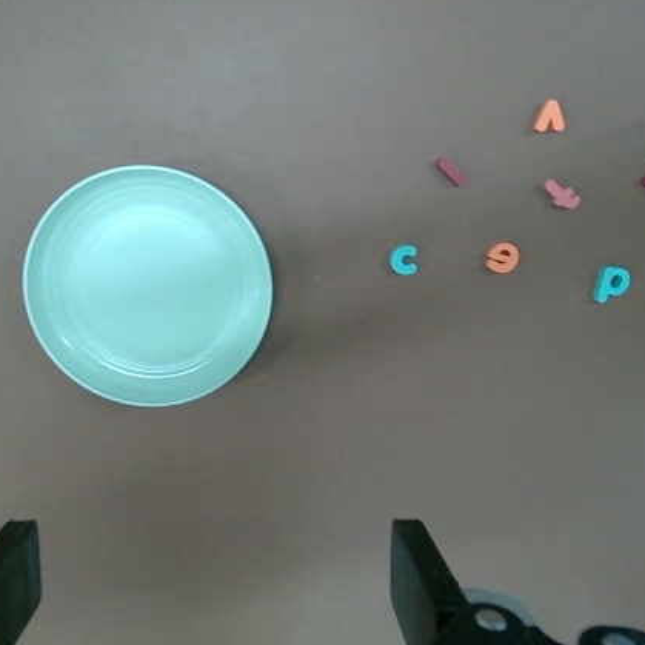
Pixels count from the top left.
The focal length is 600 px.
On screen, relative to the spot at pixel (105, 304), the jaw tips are lower.
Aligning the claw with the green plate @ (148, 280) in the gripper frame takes 78 millimetres to the left and 55 millimetres up.
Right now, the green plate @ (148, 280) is 349 millimetres from the gripper tips.
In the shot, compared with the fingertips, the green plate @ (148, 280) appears higher.
